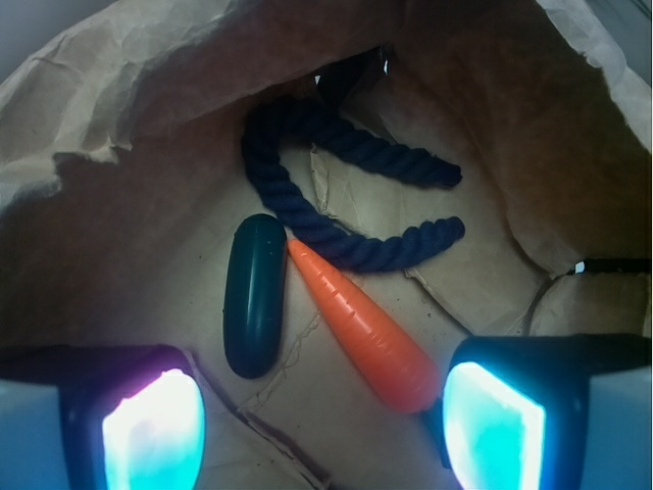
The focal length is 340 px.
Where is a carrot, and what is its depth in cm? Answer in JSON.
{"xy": [400, 372], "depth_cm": 14.8}
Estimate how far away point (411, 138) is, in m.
0.18
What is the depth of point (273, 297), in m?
0.15
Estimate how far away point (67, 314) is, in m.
0.13
